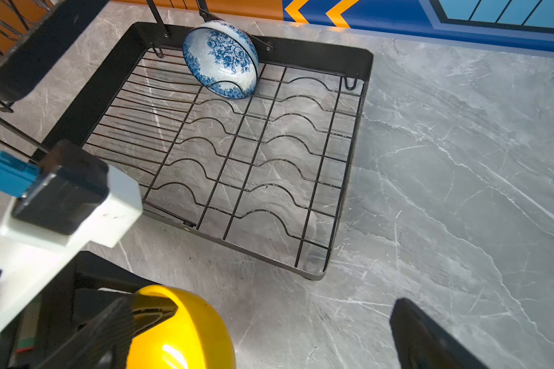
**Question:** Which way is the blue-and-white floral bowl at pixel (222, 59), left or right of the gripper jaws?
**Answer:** For the blue-and-white floral bowl, it's left.

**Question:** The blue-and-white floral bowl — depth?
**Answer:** 0.412 m from the camera.

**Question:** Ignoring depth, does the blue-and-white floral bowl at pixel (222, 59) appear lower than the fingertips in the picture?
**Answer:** No.

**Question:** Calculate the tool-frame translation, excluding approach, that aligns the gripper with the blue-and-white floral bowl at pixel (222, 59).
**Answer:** Go 0.065 m to the left and 0.047 m up.

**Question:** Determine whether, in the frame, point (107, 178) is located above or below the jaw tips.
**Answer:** Point (107, 178) appears above the jaw tips in the frame.

